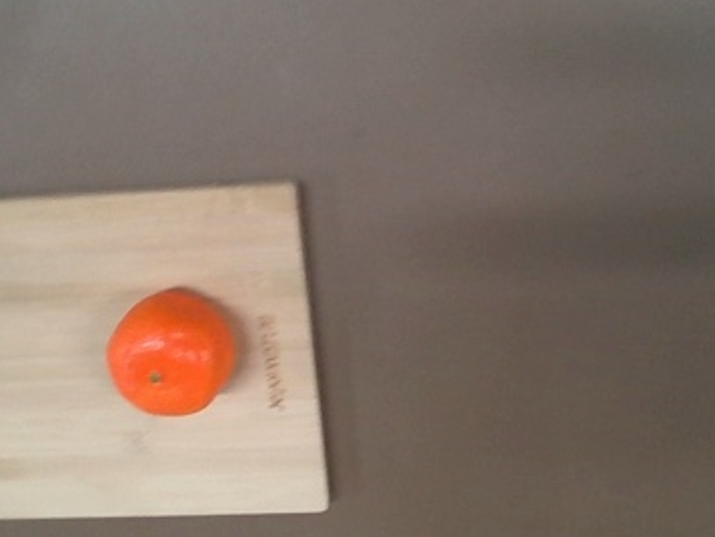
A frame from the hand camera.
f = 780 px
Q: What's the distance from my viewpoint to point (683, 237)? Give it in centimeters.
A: 48 centimeters
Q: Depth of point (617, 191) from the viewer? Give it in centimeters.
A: 47 centimeters
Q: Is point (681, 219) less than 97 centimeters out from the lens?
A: Yes
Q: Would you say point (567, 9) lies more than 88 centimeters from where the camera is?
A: No
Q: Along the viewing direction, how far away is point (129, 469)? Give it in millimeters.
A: 548 millimeters
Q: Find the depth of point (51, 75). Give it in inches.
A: 18 inches
